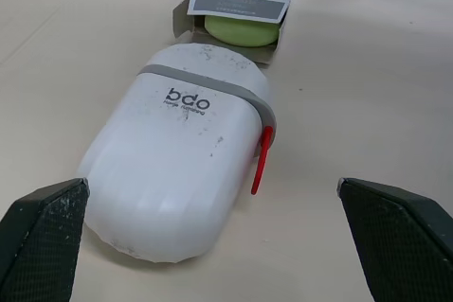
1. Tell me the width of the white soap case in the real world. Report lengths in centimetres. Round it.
6 cm.
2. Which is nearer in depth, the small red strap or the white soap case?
The white soap case.
